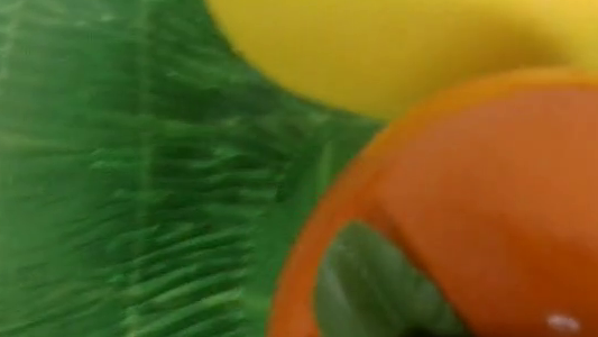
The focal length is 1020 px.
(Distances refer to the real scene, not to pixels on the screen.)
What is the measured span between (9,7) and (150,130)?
42 mm

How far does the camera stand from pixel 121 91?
23.8 centimetres

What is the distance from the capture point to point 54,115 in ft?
0.78

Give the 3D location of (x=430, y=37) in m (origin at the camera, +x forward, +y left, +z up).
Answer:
(0.172, -0.022, 0.022)

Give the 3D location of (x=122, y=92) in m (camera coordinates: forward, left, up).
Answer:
(0.238, 0.041, 0.018)

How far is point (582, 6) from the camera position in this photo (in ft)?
0.55

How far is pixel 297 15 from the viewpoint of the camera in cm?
18.3

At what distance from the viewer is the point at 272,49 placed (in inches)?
7.54

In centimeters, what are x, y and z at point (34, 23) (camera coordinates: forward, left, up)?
(23.2, 6.1, 3.3)

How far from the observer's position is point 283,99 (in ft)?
0.78

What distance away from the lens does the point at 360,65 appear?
181 millimetres

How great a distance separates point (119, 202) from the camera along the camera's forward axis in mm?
240

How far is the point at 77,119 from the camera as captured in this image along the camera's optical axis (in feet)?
0.78
